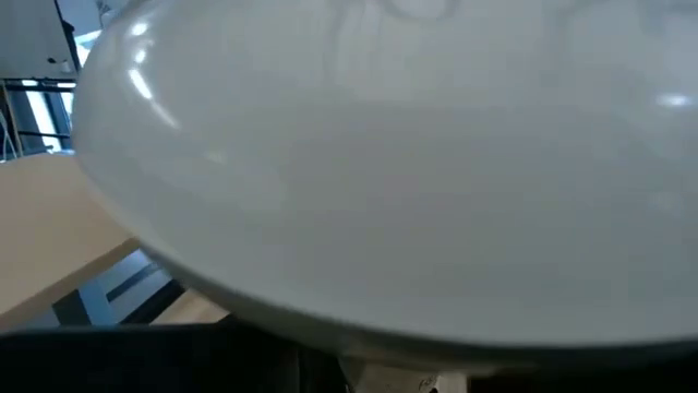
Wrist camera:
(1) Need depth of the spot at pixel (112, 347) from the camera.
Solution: 3.7 cm, roughly.
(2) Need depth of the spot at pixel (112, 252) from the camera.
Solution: 53.3 cm, roughly.
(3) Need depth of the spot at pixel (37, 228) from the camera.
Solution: 59.9 cm, roughly.
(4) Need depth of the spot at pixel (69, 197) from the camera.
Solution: 73.2 cm, roughly.
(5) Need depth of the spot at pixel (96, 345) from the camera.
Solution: 3.7 cm, roughly.
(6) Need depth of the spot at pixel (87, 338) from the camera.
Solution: 3.8 cm, roughly.
